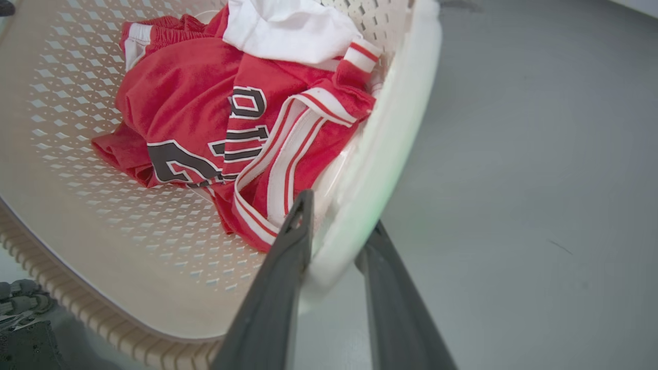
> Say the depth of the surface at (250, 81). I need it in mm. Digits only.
206
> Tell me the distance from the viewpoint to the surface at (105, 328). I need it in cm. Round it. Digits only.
11
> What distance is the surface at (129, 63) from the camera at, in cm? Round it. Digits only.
21
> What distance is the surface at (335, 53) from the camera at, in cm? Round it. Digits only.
20
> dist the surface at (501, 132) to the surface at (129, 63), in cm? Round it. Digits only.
33
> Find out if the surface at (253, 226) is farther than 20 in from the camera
No
